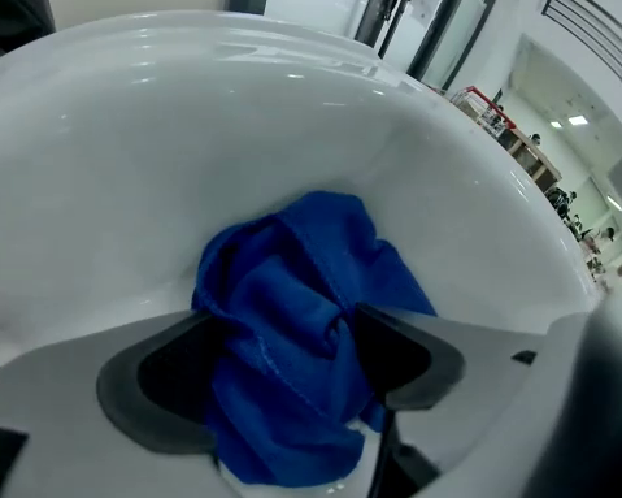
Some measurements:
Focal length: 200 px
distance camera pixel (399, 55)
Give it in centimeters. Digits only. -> 98.8
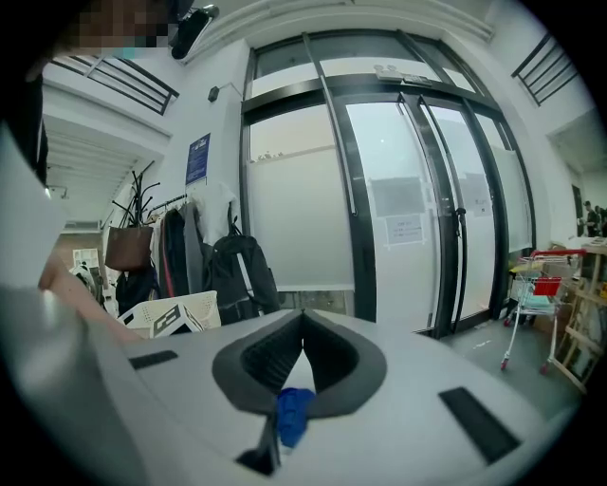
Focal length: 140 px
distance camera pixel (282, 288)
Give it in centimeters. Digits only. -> 125.9
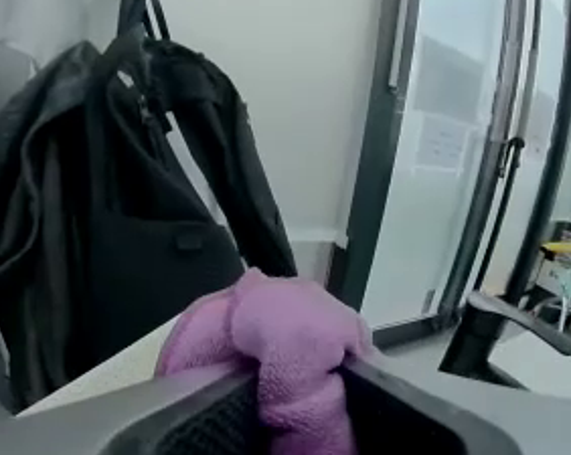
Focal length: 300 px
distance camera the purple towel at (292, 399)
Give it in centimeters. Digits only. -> 9.0
